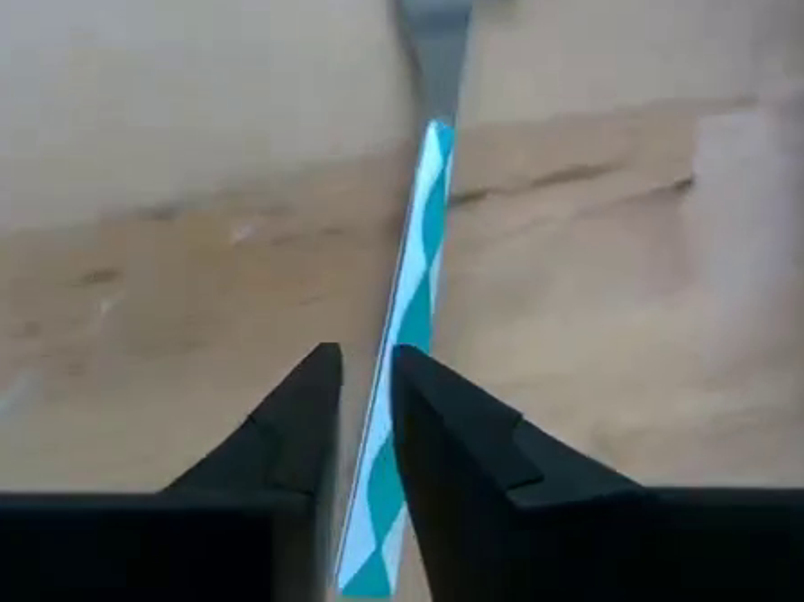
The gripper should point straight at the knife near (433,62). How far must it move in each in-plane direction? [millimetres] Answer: It needs 17 mm right and 54 mm up.
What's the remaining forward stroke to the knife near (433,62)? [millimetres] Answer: 59 mm or so.
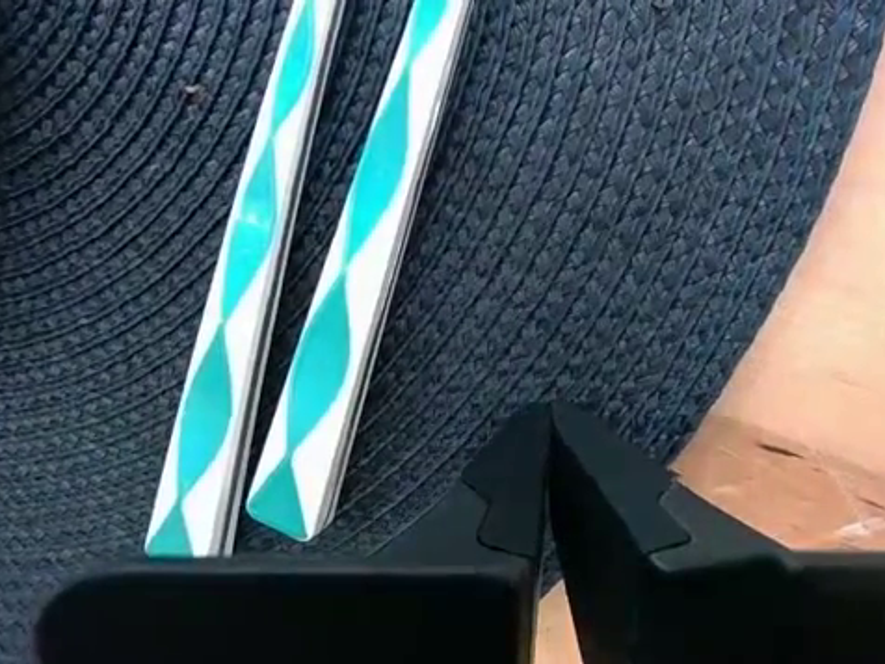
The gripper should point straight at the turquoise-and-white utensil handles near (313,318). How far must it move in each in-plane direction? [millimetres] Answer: It needs 45 mm left and 19 mm up.
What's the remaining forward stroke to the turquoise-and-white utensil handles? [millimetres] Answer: 11 mm or so.
